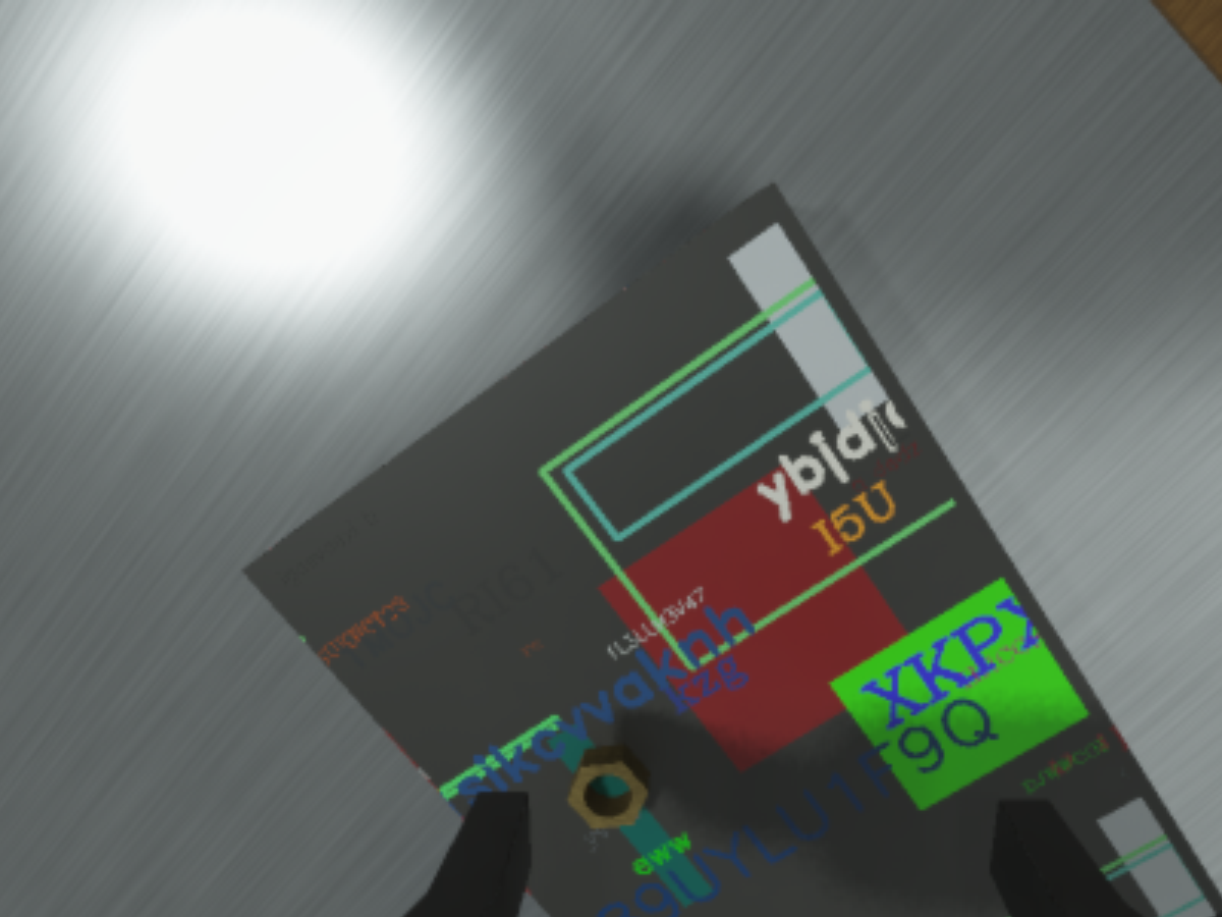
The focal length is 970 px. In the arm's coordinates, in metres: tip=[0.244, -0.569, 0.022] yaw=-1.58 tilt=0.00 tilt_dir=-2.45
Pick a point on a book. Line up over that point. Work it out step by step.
Book: pixel (746, 661)
Where the gripper would land: (748, 714)
Gap right in the picture ~ -0.001 m
Gap up in the picture ~ 0.013 m
Picture right, in the arm's axes = (cos(yaw), sin(yaw)) = (cos(-1.58), sin(-1.58)) = (-0.009, -1.000)
Picture up, in the arm's axes = (-sin(yaw), cos(yaw)) = (1.000, -0.009)
Move = gap right * picture right + gap up * picture up = -0.001 * (-0.009, -1.000) + 0.013 * (1.000, -0.009) = (0.013, 0.001) m
Goal = tip + move = (0.244, -0.569) + (0.013, 0.001) = (0.257, -0.568) m
Length of the move = sqrt(0.013**2 + 0.001**2) = 0.013 m
Lined up before moving (within 0.02 m)? 0.013 < 0.02, so yes
